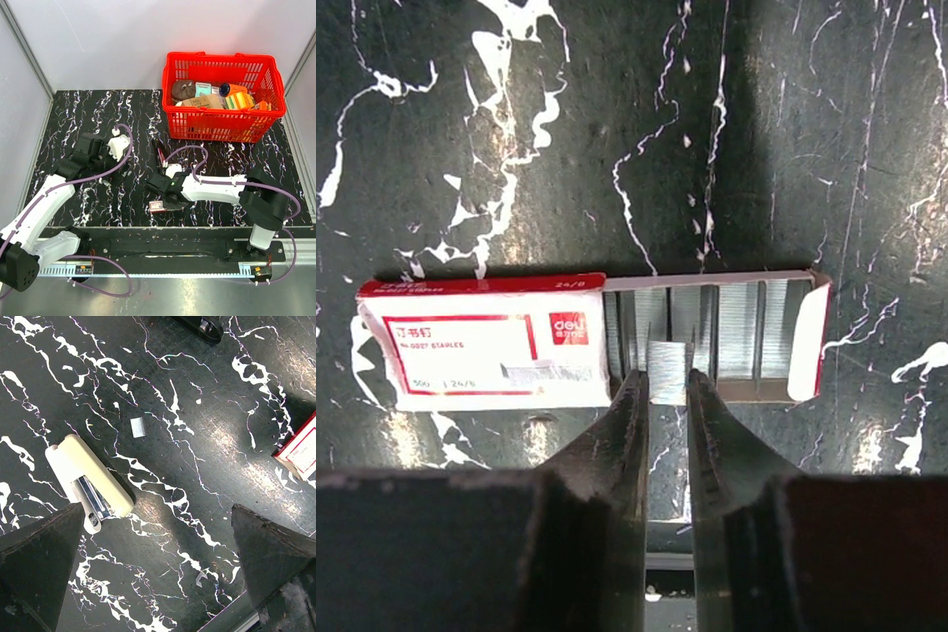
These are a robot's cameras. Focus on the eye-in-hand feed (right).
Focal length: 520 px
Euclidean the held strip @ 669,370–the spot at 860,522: 4.4 inches
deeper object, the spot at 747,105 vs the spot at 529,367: the spot at 529,367
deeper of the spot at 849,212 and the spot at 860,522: the spot at 849,212
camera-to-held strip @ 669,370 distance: 5.6 inches
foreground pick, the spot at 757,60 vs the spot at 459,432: the spot at 757,60
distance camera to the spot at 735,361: 6.0 inches
